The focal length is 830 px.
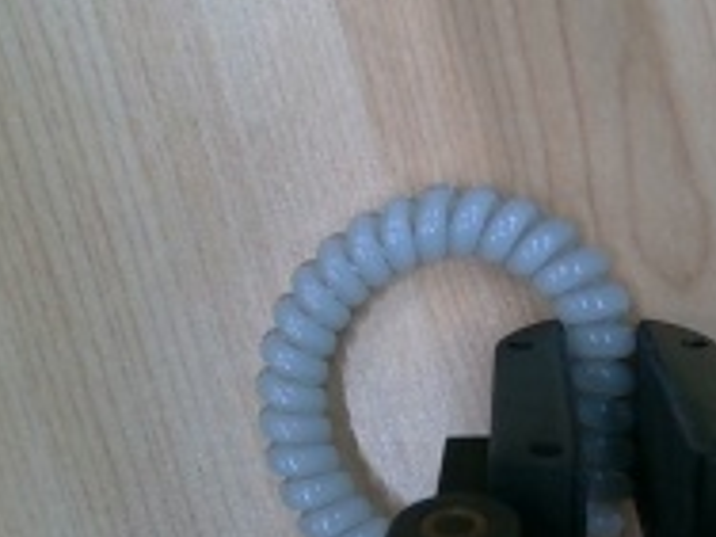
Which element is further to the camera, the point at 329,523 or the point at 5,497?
the point at 5,497

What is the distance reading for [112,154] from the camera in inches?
4.80

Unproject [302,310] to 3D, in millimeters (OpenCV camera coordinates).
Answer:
(-6, 5, 95)

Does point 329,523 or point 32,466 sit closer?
point 329,523

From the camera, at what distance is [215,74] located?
11.8 centimetres

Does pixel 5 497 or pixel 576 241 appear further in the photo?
pixel 5 497

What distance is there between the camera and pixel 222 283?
118 millimetres

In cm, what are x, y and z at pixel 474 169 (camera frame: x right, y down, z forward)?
(1.6, -1.3, 11.0)

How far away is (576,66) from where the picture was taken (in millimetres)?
106

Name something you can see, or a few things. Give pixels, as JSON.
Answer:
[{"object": "pale blue spiral hair tie", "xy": [295, 390]}]

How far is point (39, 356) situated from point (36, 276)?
0.01m

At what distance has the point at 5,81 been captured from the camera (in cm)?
12.6

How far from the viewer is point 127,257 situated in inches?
4.79

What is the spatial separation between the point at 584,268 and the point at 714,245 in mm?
26

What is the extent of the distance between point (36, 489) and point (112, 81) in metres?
0.06

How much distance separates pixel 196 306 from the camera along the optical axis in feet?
0.39

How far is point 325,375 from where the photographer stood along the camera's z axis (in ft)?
0.37
